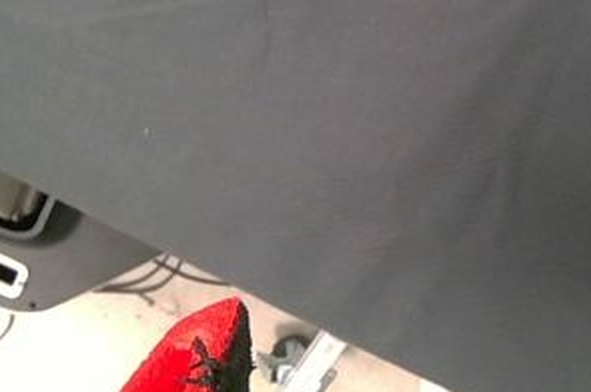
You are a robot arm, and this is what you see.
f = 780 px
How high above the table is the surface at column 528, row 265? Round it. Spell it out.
Zero centimetres
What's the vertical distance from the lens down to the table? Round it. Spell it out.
Twenty-one centimetres
